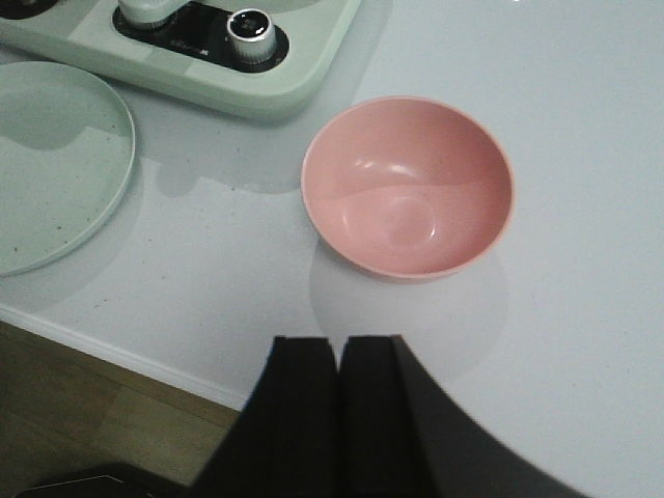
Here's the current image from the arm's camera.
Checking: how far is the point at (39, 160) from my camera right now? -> Approx. 15 inches
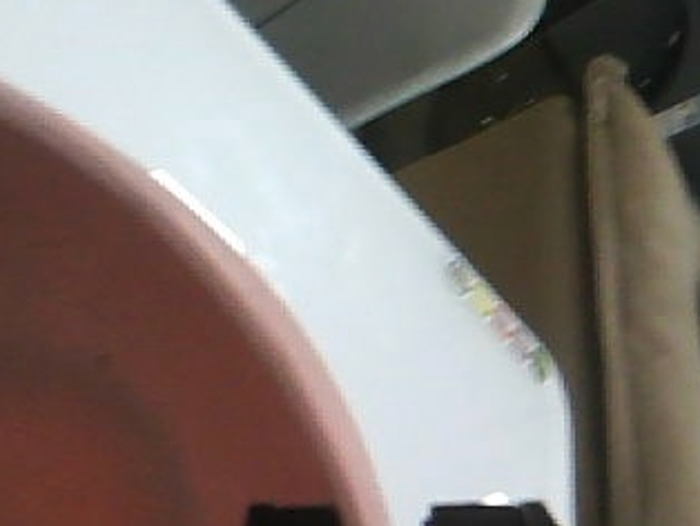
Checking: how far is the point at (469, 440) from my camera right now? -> Approx. 28 inches
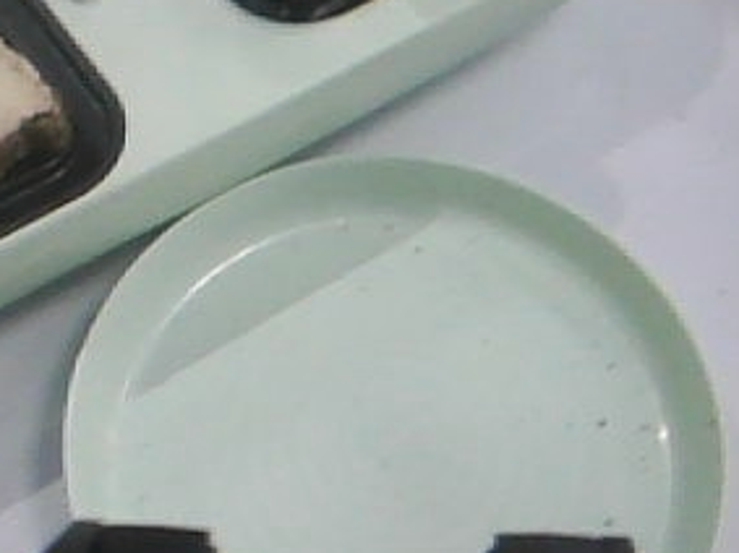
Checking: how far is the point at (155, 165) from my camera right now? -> Approx. 14 inches
